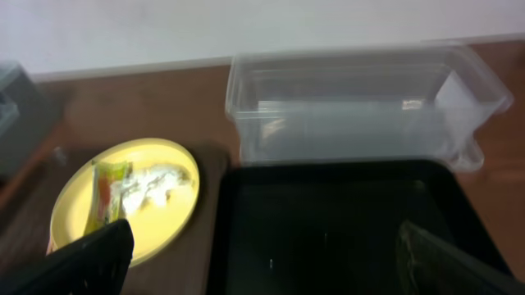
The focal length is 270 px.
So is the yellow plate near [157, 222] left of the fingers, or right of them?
left
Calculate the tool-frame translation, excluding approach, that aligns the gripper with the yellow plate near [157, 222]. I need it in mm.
left by 126 millimeters, down by 149 millimeters
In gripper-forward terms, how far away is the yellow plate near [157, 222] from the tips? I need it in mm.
184 millimeters
